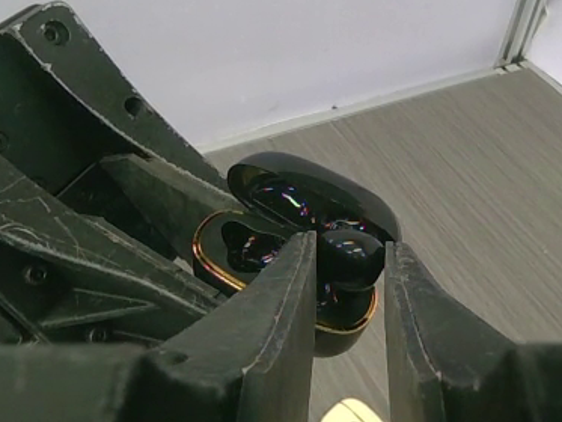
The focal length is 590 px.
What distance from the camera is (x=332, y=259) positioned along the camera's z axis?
14.6cm

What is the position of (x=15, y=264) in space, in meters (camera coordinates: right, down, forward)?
(-0.079, 0.016, 0.189)

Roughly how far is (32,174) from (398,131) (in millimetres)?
577

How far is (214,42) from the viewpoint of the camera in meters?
0.677

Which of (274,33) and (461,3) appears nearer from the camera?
(274,33)

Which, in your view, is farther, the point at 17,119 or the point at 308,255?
the point at 17,119

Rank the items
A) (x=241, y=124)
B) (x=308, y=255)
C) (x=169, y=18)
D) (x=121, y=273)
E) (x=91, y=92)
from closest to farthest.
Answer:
(x=308, y=255) → (x=121, y=273) → (x=91, y=92) → (x=169, y=18) → (x=241, y=124)

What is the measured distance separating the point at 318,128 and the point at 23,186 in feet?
1.873

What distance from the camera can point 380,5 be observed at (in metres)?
0.734

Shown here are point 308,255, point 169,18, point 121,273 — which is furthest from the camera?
point 169,18

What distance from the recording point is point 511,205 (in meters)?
0.640

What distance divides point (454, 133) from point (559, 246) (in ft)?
0.659

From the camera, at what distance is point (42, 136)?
0.199m

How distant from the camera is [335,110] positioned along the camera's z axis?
747 mm

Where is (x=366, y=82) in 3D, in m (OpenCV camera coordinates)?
(0.121, -0.182, 0.817)

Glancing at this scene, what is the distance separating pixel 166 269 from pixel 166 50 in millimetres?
534

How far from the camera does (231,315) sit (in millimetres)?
96

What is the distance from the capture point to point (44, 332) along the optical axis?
196mm

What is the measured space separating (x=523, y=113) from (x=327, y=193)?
0.683 meters

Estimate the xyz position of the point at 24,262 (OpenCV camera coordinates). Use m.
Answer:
(-0.077, 0.016, 0.191)

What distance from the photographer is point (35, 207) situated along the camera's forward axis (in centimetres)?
17.2

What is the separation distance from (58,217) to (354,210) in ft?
0.270
